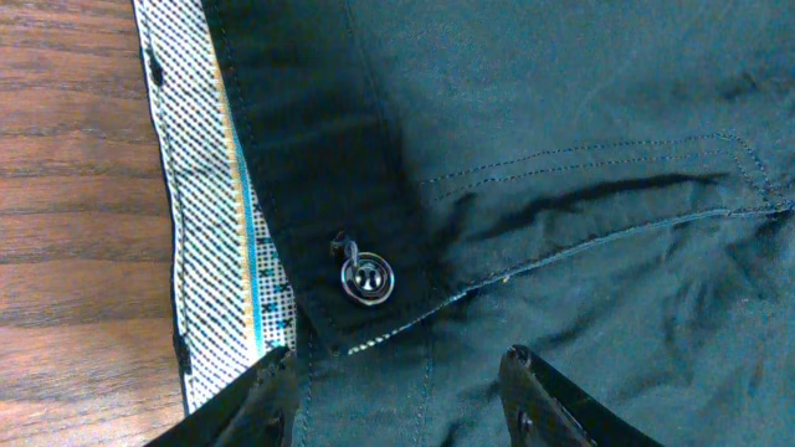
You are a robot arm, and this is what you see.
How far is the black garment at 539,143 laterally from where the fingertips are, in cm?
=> 5.2 cm to the right.
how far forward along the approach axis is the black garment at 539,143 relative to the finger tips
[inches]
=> 3.0 in.
